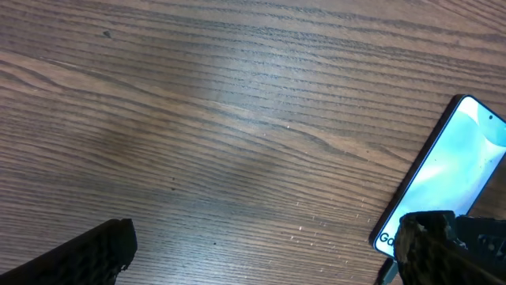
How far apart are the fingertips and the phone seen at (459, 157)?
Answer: 22.8 cm
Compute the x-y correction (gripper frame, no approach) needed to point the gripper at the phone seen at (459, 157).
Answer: right by 18.5 cm and down by 4.0 cm
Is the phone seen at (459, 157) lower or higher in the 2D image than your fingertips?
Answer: higher
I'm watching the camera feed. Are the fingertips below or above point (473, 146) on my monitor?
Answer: below
